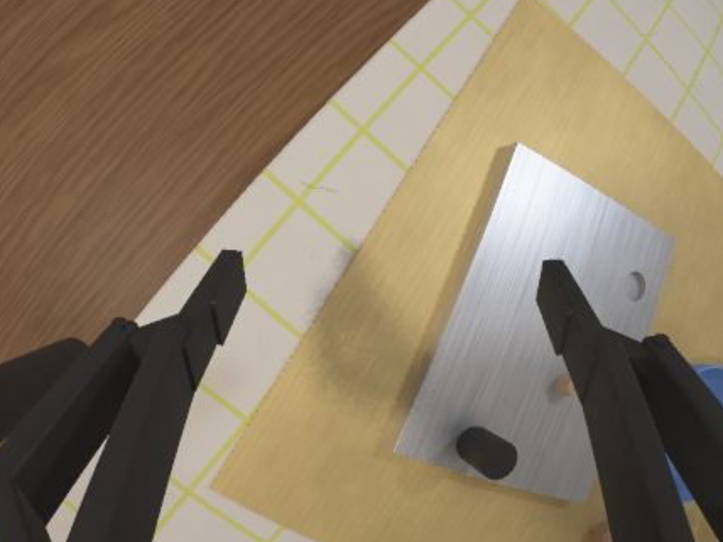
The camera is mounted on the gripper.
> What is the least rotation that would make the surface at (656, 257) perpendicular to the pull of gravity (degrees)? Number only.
0
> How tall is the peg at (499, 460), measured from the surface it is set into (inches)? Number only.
1
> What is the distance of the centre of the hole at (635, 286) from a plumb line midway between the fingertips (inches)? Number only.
7
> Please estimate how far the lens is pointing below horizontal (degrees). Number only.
77
